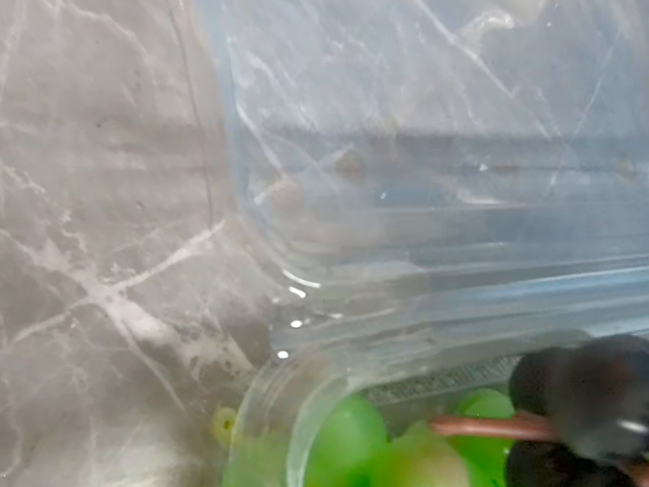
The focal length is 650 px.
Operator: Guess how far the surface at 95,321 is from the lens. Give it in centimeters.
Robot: About 13.2 cm.
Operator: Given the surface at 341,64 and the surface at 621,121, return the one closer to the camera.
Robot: The surface at 341,64.
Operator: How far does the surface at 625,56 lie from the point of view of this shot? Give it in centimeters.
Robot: About 22.6 cm.
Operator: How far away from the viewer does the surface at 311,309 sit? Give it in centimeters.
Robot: About 16.2 cm.
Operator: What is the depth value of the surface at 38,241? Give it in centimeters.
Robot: About 12.6 cm.
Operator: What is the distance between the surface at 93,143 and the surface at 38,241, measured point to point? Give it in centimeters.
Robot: About 2.2 cm.
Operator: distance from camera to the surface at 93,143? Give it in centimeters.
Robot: About 13.2 cm.
